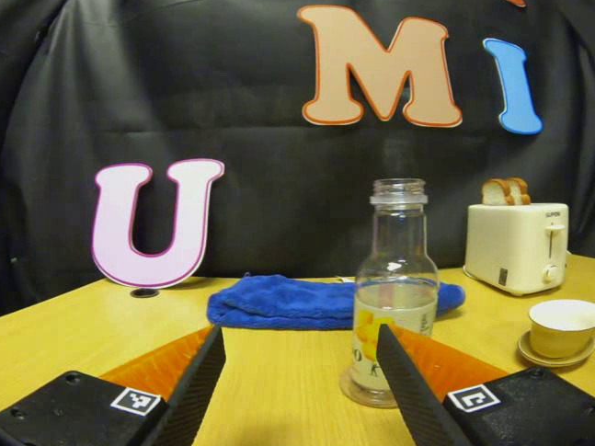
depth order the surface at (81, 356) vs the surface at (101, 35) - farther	surface at (101, 35)
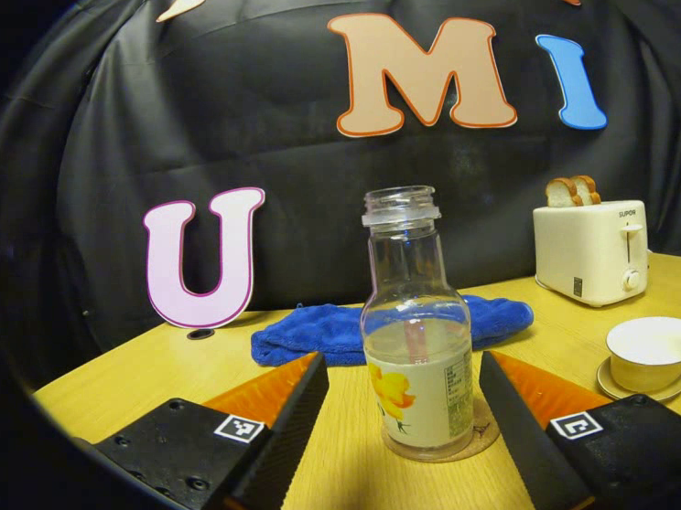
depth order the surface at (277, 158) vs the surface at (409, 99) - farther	surface at (277, 158)
